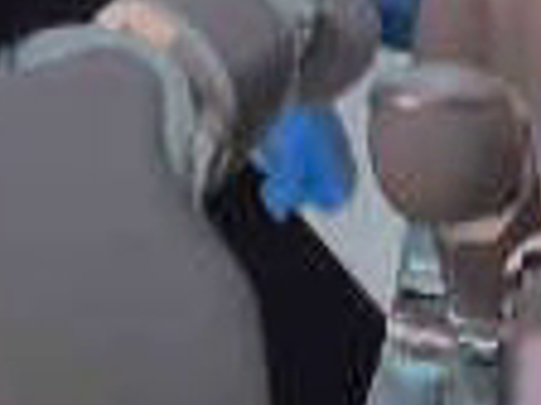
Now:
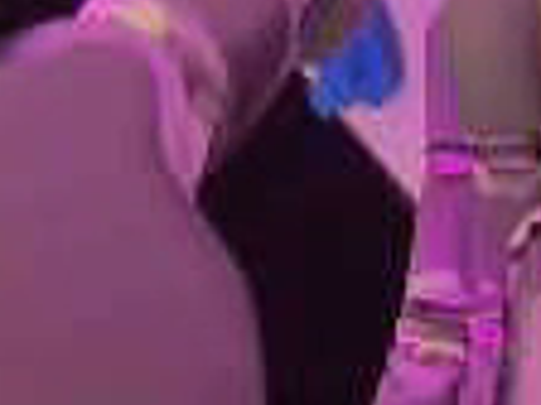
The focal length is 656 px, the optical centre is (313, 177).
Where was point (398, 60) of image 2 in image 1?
[351, 167]
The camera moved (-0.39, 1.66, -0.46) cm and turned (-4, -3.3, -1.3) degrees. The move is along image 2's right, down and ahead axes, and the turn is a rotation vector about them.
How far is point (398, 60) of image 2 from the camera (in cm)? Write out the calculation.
In image 1: (351, 167)
Lens distortion: too large to triangulate
Depth by eye ≈ 23.5 cm
